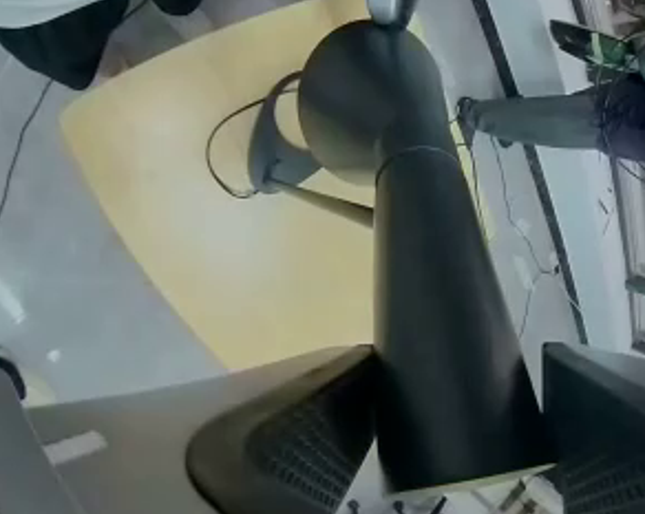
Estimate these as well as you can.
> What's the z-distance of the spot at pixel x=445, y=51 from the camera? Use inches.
51 in.
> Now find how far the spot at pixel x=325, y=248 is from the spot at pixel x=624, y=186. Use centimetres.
195 cm.
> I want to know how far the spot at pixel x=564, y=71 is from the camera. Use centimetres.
108 cm.
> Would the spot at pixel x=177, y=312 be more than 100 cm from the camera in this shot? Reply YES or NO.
NO.
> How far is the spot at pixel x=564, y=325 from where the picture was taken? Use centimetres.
216 cm.
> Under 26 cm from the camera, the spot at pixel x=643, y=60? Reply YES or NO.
NO.
